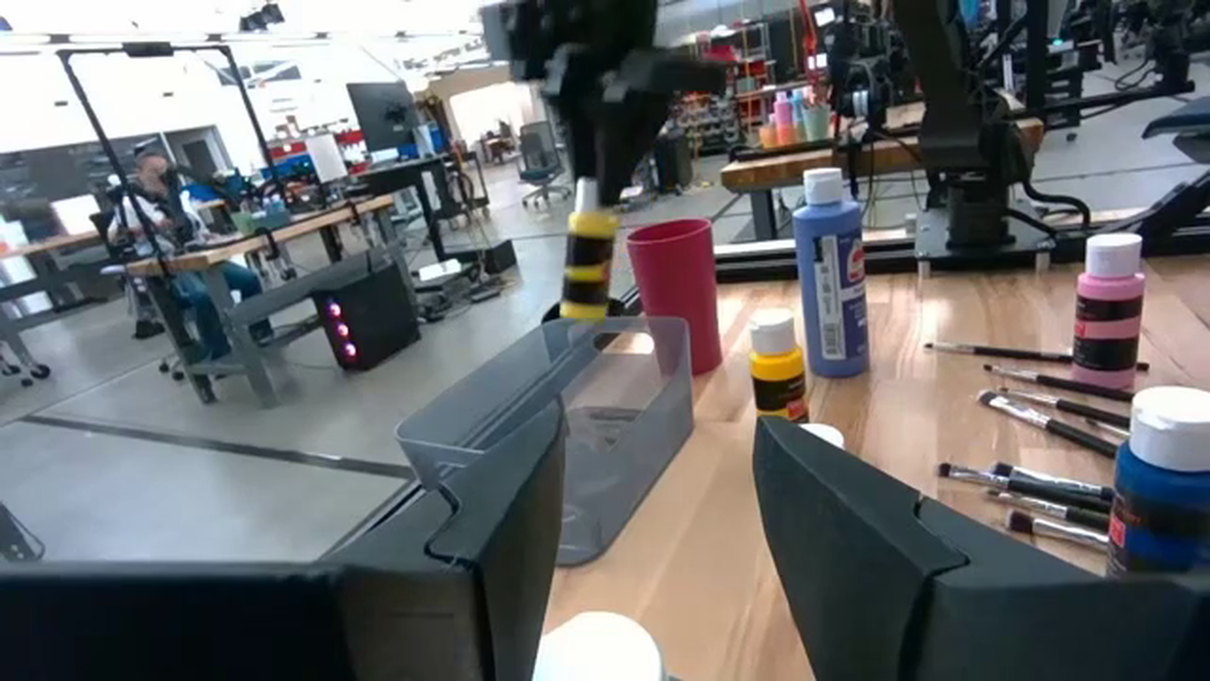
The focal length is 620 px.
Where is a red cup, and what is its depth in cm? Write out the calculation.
Position in the image: (670, 246)
Edges: (643, 303), (716, 292)
Apparent span = √((716 − 643)² + (303 − 292)²) = 74 px
Real span ≈ 6.5 cm
Depth = focal length × real span / apparent span = 620 × 6.5 / 74 = 54.5 cm
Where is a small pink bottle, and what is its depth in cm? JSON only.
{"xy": [1110, 284], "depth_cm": 37.7}
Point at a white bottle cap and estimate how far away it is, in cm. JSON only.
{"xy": [821, 180], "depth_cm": 45.9}
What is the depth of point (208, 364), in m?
3.261
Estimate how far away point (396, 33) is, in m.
4.873
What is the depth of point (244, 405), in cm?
325.1
